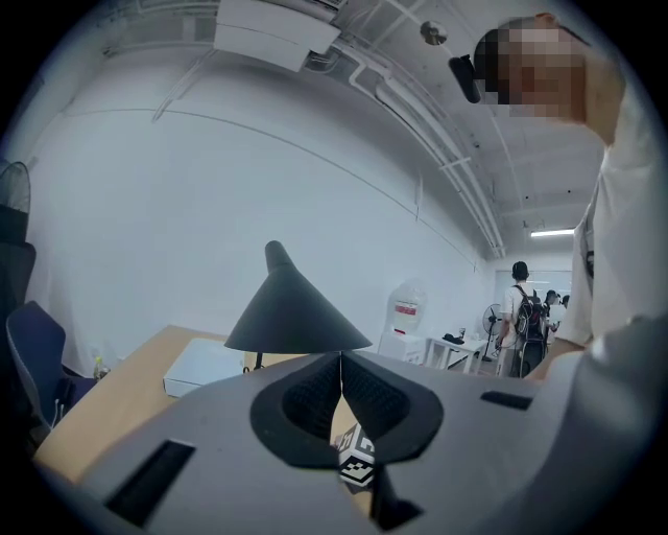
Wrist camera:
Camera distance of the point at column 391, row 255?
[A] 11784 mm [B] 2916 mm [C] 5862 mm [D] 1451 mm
D
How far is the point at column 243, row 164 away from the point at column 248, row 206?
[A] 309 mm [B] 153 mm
A
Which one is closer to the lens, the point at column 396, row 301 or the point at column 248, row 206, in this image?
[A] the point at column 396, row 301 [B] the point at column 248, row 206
B
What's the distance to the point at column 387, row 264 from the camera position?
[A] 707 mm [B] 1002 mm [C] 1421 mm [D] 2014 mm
C
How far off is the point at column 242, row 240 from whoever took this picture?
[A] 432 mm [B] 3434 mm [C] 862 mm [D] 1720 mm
C
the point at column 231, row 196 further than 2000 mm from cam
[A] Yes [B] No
B
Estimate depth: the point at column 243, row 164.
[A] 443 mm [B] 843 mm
B
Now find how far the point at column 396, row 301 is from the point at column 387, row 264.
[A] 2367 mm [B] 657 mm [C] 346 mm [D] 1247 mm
C
